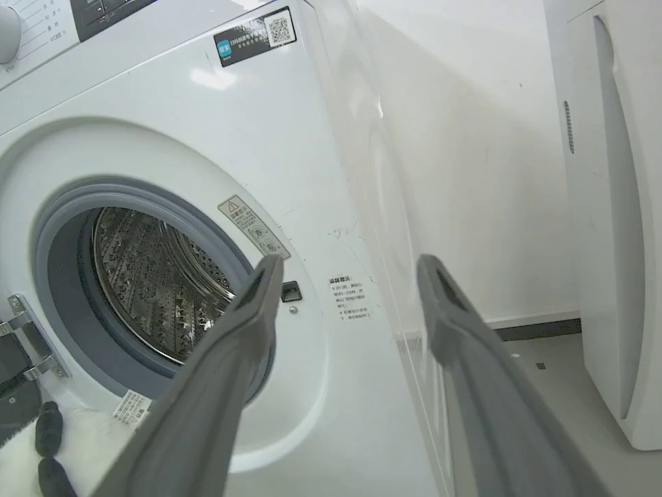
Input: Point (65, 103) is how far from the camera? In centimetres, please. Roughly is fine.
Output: ~33cm
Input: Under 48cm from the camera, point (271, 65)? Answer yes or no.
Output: yes
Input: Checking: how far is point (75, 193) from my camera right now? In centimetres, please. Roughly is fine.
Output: ~38cm
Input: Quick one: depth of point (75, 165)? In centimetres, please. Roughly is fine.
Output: ~37cm
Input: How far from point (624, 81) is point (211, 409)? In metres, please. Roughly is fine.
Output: ~0.50m
